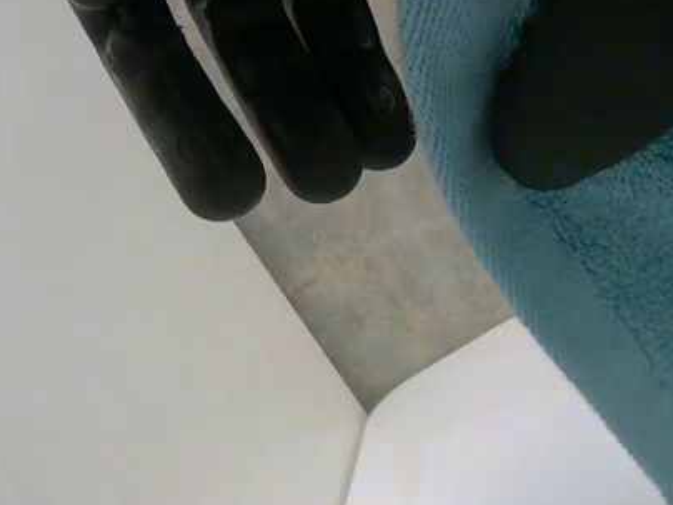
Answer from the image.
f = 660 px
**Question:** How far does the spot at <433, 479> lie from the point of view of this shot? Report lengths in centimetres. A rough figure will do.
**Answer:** 46 centimetres

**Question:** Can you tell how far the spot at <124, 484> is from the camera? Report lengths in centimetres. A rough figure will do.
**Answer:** 35 centimetres

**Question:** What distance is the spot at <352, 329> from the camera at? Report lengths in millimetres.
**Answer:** 665 millimetres

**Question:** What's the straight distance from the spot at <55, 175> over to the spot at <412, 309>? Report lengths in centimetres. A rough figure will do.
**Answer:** 35 centimetres

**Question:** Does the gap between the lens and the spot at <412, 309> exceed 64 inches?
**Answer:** no

